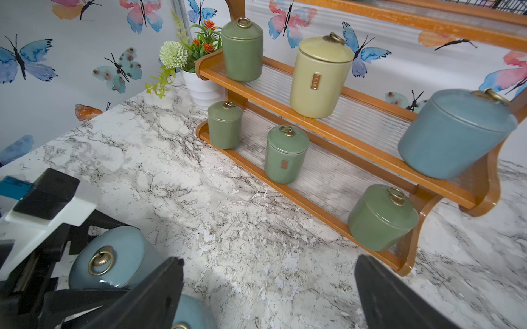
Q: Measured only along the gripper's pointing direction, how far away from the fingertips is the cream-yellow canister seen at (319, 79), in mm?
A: 213 mm
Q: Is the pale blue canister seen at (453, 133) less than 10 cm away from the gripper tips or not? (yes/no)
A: No
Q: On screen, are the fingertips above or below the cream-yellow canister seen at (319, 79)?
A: Below
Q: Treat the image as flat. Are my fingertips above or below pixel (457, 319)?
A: Above
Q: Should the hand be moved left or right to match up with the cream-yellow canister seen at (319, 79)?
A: Right
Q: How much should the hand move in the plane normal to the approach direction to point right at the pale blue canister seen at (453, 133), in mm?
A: 192 mm to the right, then 28 mm up
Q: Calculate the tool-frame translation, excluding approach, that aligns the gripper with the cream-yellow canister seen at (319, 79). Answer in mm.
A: 69 mm to the right, then 71 mm up
